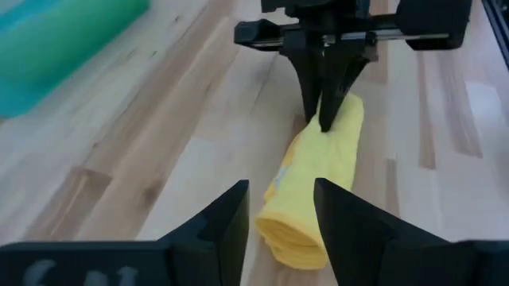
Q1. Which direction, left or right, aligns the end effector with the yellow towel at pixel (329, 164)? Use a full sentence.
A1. For alignment with the yellow towel at pixel (329, 164), the direction of travel is right.

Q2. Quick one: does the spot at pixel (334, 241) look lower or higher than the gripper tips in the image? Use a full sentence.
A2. In the image, the spot at pixel (334, 241) appears lower than the gripper tips.

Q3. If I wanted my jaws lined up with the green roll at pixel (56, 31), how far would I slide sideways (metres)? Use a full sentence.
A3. For the fingers to line up with the green roll at pixel (56, 31), the hand should shift 0.215 metres left.

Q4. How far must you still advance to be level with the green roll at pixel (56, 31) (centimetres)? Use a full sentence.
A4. The forward distance from the fingertips along the gripper's pointing direction to the green roll at pixel (56, 31) is 18.6 centimetres.

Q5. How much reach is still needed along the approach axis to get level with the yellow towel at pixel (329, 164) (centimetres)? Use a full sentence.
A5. In the gripper's forward direction, the gap from the tips to the yellow towel at pixel (329, 164) measures 10.2 centimetres.

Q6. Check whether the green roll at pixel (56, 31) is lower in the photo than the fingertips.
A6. No.

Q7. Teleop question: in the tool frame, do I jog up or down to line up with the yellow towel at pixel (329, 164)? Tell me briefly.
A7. You'd move down.

